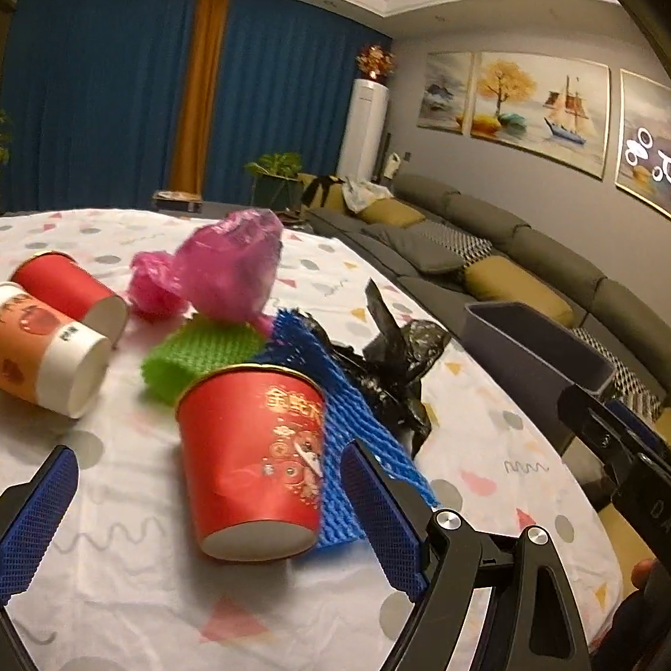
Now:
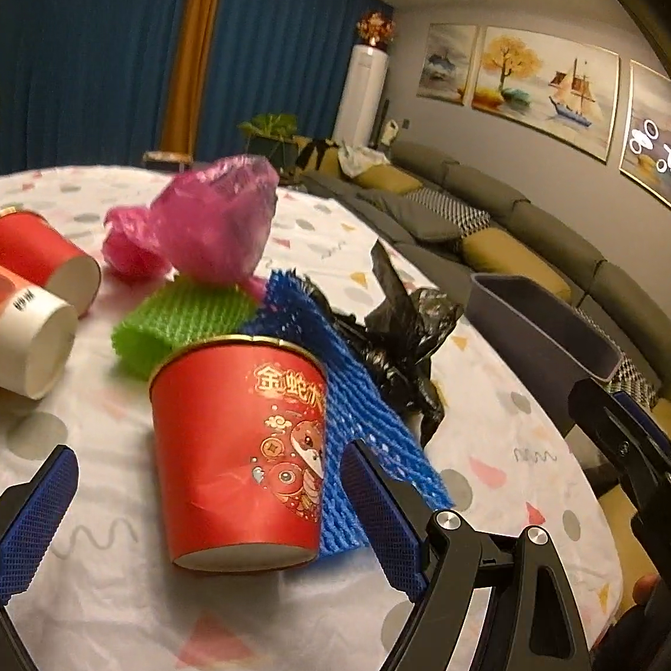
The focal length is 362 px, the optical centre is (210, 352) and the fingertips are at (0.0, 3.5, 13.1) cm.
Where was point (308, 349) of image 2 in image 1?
[309, 376]
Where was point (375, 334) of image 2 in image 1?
[371, 362]
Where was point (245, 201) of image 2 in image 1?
[255, 250]
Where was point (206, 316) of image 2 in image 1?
[222, 349]
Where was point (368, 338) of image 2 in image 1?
[363, 367]
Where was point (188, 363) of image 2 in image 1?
[208, 387]
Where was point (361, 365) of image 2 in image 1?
[357, 390]
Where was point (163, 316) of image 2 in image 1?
[186, 349]
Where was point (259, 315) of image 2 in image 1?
[267, 349]
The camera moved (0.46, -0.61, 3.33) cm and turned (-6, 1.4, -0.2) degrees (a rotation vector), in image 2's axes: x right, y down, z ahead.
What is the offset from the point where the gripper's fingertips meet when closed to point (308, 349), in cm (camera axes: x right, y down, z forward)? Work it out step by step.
Same point in image 1: (309, 376)
Lens distortion: too large to triangulate
Estimated depth ≈ 21.2 cm
Right of the camera ≈ 5.9 cm
Down from the camera ≈ -0.2 cm
Offset = (right, down, depth) - fingertips = (5.9, -0.2, 21.2) - (0.0, 3.5, 13.1) = (5.9, -3.7, 8.1) cm
Would closing now pinch that exact spot? no
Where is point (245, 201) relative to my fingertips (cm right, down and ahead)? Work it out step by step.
Same point in image 1: (255, 250)
Lens distortion: small
With the camera's turn undone = (255, 250) rotated by (6, -1.4, 0.2) degrees = (248, 208)
Disparity in y = 208 - 201 = 7 px, too small to triangulate
Estimated depth ≈ 20.0 cm
Right of the camera ≈ 2.1 cm
Down from the camera ≈ -8.9 cm
Offset = (right, down, depth) - fingertips = (2.1, -8.9, 20.0) - (0.0, 3.5, 13.1) = (2.1, -12.4, 6.9) cm
Would closing now pinch that exact spot? no
